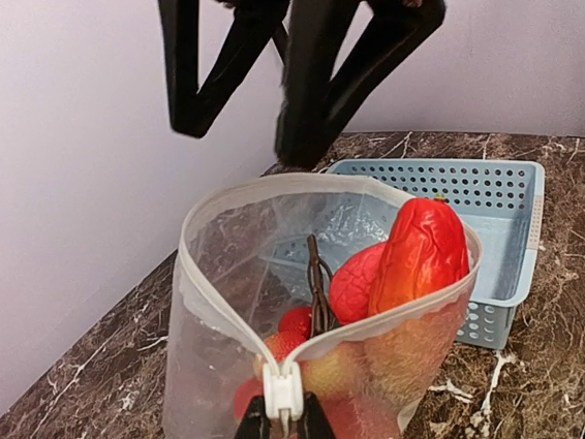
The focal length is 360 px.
(1) If I'm looking through this camera, how far away is the small white slider seen at (283,389)? I need it in inches. Reply in plain English.
Solution: 3.1 in.
(2) If I'm looking through this camera, how far away is the surface at (124,145)? I need it in inches. Reply in plain English.
Solution: 24.5 in.
(3) If I'm looking through this camera, how far away is the zipper seen at (225,322)? I need it in inches. Reply in plain English.
Solution: 3.8 in.
(4) If I'm looking through this camera, how far away is the surface at (202,131)? I need it in inches. Reply in plain English.
Solution: 5.0 in.
